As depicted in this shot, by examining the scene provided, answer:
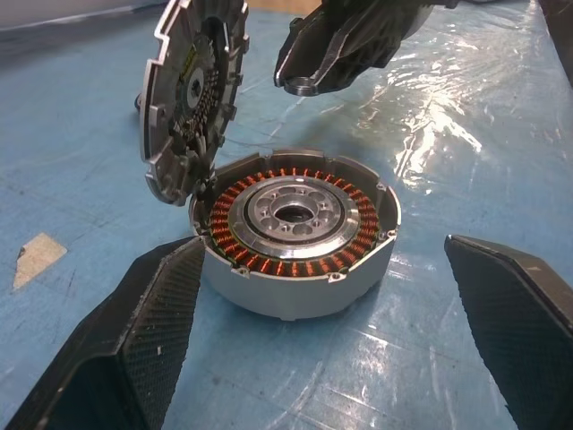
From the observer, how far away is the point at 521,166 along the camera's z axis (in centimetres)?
25.9

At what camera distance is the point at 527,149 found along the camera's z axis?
279mm

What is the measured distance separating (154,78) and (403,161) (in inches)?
7.88

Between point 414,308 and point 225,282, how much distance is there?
0.087 m

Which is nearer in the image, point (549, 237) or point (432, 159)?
point (549, 237)

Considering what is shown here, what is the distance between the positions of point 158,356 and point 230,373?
76 mm

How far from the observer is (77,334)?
6.1cm

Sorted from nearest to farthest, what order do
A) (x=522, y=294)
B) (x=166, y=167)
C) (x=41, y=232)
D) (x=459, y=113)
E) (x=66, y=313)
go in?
1. (x=522, y=294)
2. (x=166, y=167)
3. (x=66, y=313)
4. (x=41, y=232)
5. (x=459, y=113)

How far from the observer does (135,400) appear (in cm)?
6.1

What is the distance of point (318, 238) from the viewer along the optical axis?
15.2 centimetres

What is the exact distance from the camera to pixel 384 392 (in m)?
0.132

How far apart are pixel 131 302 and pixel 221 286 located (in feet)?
0.255

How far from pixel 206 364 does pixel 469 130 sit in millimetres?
279

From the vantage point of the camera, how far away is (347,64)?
6.97 inches

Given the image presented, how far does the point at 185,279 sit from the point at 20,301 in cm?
12.6

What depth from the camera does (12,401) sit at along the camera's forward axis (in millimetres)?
127

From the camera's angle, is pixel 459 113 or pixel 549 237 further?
pixel 459 113

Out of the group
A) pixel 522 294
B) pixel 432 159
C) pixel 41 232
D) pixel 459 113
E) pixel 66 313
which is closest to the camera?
pixel 522 294

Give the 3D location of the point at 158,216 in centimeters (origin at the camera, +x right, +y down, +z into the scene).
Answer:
(-7.5, -0.1, 20.4)

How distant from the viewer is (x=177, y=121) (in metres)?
0.122

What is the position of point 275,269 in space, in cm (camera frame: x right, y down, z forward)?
(-0.5, 2.0, 13.9)

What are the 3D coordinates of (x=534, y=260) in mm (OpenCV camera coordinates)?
(53, 9, 75)
